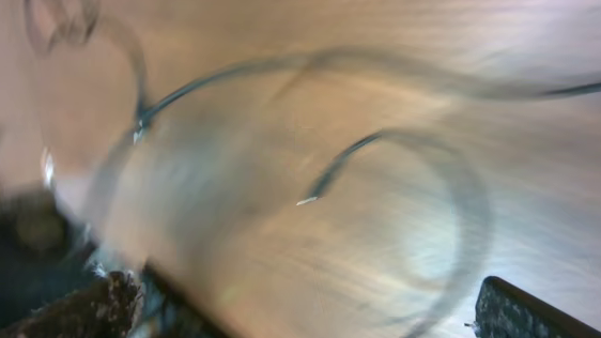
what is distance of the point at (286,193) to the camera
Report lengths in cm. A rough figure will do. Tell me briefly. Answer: Its depth is about 33 cm.
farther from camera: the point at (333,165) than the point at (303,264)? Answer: No
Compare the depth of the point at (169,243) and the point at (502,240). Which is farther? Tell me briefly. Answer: The point at (169,243), by depth.
